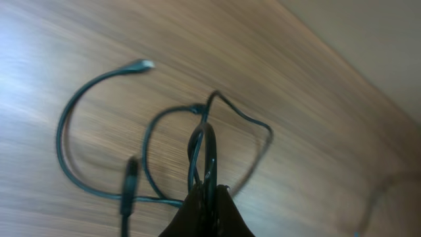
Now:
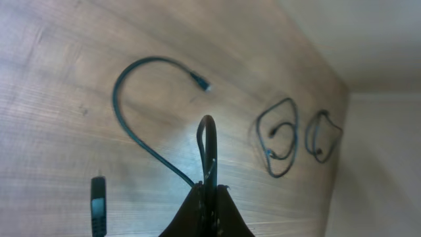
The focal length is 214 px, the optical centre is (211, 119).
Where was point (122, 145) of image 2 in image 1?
hidden
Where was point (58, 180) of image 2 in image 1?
hidden
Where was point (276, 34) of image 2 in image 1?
[355, 96]
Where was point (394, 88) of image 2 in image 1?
out of view
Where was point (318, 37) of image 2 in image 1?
[401, 97]
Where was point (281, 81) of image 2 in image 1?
[361, 141]
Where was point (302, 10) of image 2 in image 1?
[383, 74]
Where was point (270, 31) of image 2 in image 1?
[348, 95]
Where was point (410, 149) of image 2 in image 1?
out of view
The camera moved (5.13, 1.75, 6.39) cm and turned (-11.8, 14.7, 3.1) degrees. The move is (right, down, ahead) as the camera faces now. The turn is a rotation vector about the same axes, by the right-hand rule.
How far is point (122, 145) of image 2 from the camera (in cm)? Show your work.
In image 1: hidden, so can't triangulate
Depth by eye: about 28.7 cm
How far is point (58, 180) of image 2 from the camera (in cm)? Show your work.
In image 1: hidden, so can't triangulate
Depth by eye: about 24.2 cm
